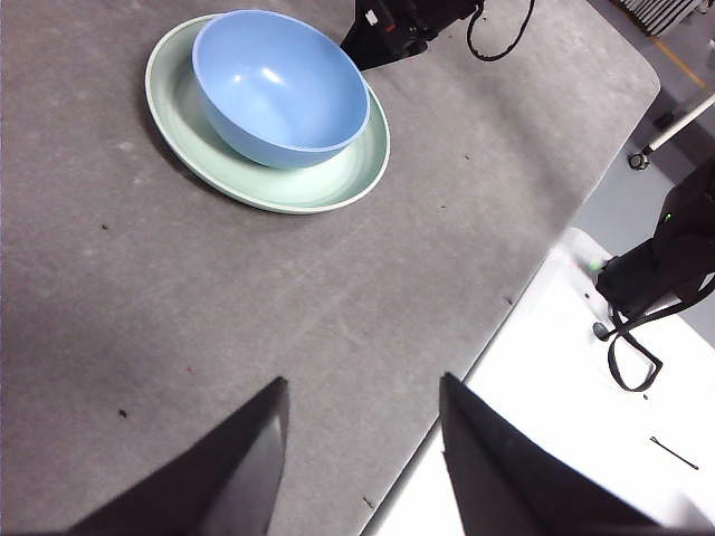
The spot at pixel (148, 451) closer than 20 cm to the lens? no
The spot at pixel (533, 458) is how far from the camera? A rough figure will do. 8 cm
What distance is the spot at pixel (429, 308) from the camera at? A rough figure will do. 42 cm
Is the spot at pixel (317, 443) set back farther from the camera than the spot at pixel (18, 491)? yes
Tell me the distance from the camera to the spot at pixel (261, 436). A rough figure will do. 10 cm
